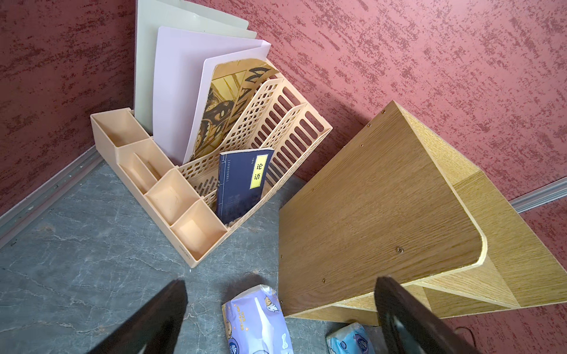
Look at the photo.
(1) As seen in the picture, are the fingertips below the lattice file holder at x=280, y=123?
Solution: Yes.
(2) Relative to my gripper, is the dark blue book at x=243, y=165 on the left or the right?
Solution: Going by the photo, left.
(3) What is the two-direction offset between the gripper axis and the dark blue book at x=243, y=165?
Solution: Go 8.3 centimetres left and 9.0 centimetres down.
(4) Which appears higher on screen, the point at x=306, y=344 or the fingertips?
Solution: In the image, the fingertips appear higher than the point at x=306, y=344.
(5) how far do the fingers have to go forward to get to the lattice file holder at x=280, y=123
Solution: Roughly 37.2 centimetres ahead of the tips.
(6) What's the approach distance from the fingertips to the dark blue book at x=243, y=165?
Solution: Around 33.6 centimetres to go.
